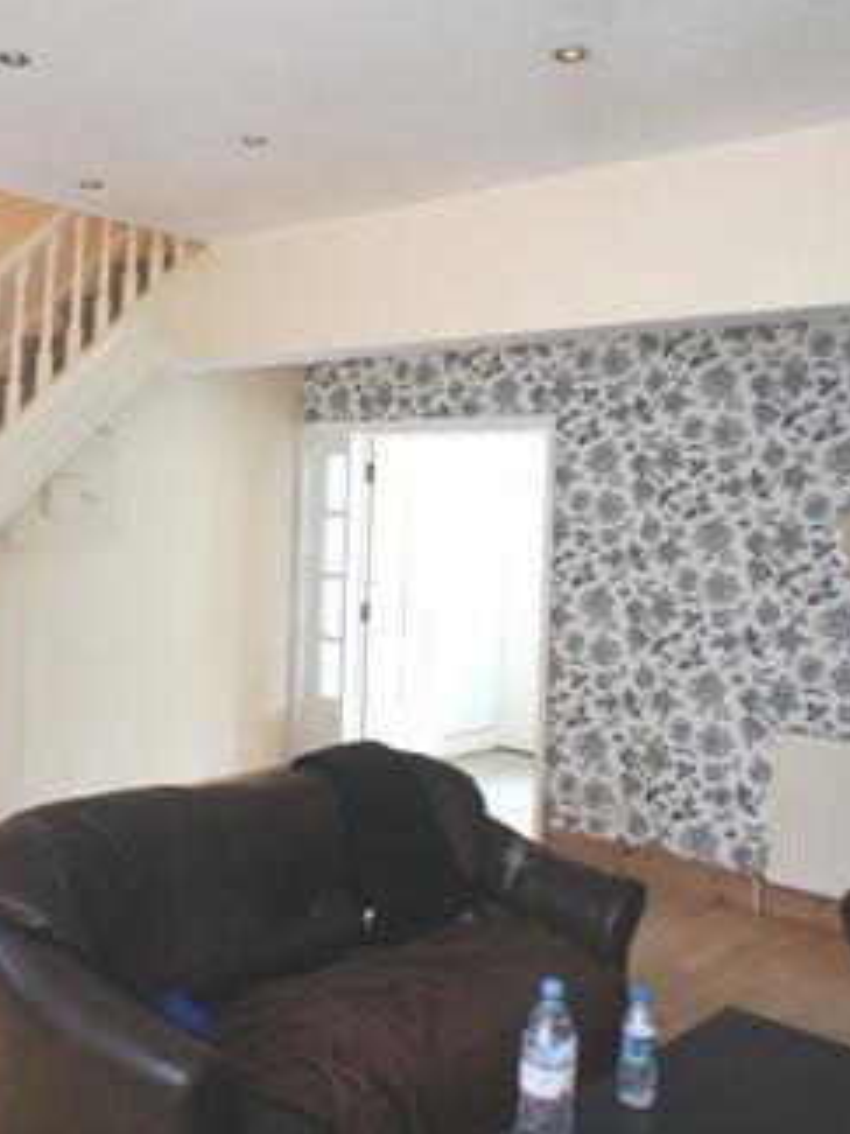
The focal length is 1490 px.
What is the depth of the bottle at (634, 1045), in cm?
273.0
